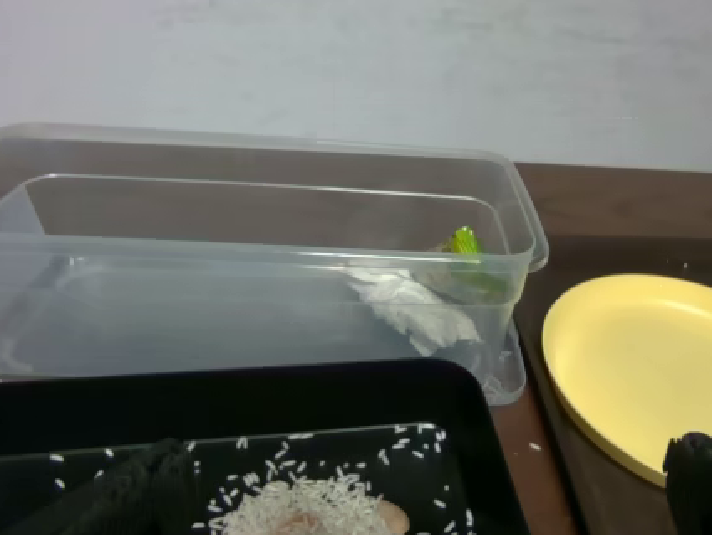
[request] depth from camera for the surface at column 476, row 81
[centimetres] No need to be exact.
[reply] 54cm.
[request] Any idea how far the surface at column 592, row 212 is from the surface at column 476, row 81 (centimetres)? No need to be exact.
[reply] 18cm.
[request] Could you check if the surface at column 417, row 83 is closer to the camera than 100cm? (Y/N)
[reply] Y.
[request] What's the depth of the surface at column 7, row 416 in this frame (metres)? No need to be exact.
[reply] 0.27m.
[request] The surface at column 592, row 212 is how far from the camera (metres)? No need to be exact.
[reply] 0.50m.
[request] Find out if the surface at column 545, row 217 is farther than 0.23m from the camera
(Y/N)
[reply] Y.
